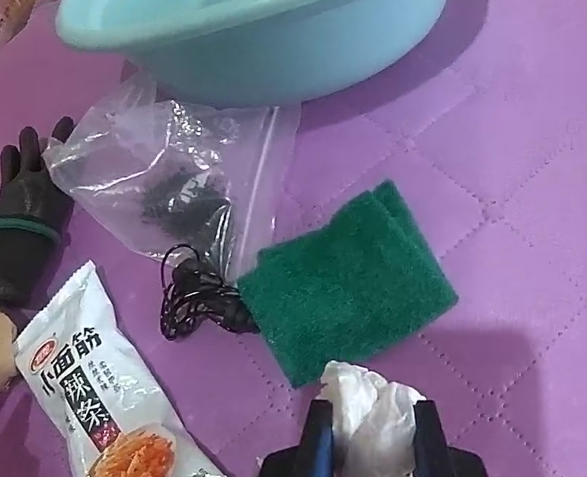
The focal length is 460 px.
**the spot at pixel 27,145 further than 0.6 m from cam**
no

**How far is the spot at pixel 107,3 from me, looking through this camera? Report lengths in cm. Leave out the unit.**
26.5

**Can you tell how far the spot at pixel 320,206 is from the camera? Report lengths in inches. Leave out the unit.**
8.5

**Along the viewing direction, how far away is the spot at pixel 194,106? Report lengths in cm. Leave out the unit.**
22.6

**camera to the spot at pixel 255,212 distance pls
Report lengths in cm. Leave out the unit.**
21.7

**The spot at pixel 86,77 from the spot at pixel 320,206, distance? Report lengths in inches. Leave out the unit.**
10.5

